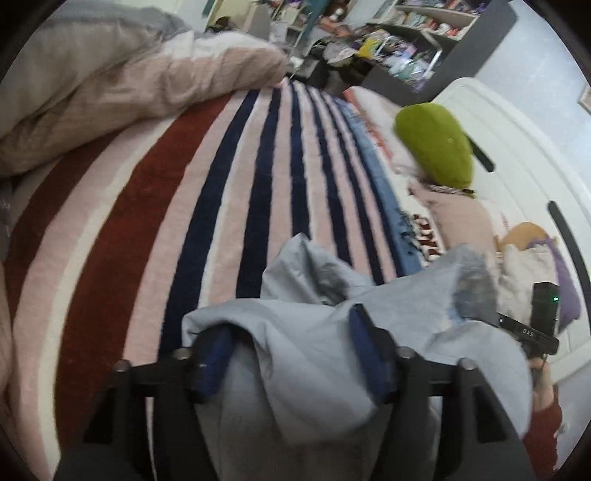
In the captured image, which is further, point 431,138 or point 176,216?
point 431,138

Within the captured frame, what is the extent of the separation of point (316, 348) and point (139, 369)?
0.082 m

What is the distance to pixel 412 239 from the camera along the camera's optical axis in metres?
0.455

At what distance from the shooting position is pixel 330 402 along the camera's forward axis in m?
0.085

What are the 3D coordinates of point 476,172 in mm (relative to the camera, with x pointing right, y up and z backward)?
(823, 347, -731)

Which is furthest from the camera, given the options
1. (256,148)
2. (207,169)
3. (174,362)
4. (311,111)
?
(311,111)

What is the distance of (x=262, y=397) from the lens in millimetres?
95

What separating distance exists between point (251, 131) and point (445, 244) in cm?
56.1

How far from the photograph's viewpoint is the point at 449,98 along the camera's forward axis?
845mm

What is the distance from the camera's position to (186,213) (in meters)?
0.253

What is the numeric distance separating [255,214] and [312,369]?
0.239 meters

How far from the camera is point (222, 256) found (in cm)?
24.7

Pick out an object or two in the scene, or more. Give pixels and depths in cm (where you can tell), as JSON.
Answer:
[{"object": "pale blue garment", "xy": [387, 318]}, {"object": "striped blanket", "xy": [207, 207], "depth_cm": 27.3}]

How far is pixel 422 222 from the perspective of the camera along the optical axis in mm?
531

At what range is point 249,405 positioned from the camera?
0.091 metres

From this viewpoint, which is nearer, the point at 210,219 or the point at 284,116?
the point at 210,219

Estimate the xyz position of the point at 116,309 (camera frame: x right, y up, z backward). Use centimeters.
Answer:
(-16.8, -5.6, -16.1)

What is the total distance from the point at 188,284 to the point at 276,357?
152 millimetres
